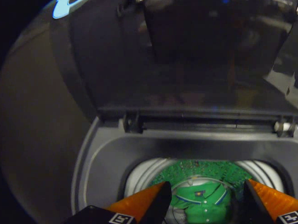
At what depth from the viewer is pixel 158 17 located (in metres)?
0.135

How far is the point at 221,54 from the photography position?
144 millimetres

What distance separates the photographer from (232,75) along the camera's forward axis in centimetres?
15.7

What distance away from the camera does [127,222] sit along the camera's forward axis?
6.8 cm

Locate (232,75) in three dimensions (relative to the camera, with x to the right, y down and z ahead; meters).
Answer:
(0.098, -0.055, 0.157)

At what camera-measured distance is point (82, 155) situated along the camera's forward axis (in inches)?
8.56

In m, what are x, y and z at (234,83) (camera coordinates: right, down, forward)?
(0.105, -0.045, 0.163)

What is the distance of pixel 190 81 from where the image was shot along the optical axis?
0.182 m

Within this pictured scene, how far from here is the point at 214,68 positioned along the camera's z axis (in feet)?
0.525

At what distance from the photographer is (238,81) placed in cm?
16.0

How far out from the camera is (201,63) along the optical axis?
0.529 feet
